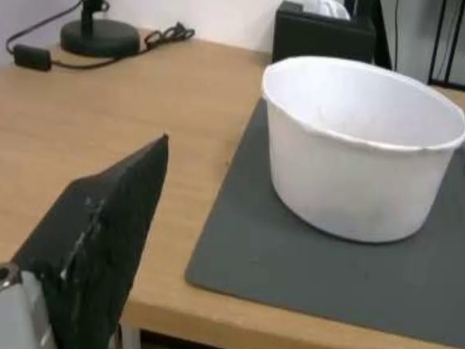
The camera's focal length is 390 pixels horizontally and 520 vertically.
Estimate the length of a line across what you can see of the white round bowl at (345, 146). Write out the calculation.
True span ≈ 17.8 cm
Opposite edges: (268, 121), (442, 179)
Span in pixels = sqrt((442 - 268)^2 + (179 - 121)^2) = 183 px
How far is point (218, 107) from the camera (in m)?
0.63
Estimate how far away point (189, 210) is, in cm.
41.3
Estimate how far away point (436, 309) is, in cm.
34.1
